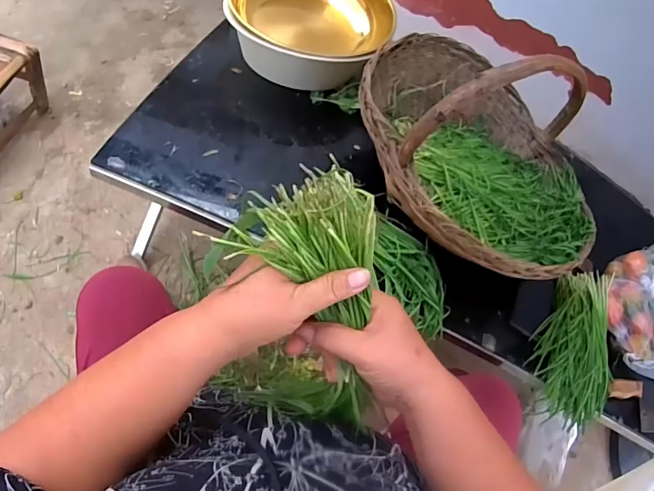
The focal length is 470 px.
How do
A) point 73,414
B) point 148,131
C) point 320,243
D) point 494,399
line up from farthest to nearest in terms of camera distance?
point 148,131
point 494,399
point 320,243
point 73,414

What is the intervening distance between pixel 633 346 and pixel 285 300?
70.8cm

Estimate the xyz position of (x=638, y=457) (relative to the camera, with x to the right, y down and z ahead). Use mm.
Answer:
(971, 573, 1084)

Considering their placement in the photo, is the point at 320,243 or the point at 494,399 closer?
the point at 320,243

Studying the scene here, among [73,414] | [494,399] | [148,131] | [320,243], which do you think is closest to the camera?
[73,414]

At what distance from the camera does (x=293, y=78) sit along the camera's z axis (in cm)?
86.7

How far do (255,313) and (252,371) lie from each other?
27.90 inches

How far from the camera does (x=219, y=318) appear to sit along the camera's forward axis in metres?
0.304

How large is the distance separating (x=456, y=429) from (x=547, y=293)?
534 millimetres

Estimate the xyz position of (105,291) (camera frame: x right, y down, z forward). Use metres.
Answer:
(-0.284, 0.054, 0.558)

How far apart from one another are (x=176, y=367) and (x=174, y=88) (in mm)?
637

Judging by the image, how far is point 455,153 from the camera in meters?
0.749

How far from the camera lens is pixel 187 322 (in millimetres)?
301

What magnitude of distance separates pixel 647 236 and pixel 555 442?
0.710 m

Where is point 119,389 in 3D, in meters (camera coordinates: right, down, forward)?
(-0.136, 0.092, 0.276)

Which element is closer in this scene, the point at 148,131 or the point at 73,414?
the point at 73,414

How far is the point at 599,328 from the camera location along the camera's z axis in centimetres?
70.0

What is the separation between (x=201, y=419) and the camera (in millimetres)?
372

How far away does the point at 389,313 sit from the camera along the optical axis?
0.363 m

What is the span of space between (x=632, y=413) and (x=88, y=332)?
1.014 meters

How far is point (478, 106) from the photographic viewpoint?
33.32 inches

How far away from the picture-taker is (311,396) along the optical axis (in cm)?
40.6
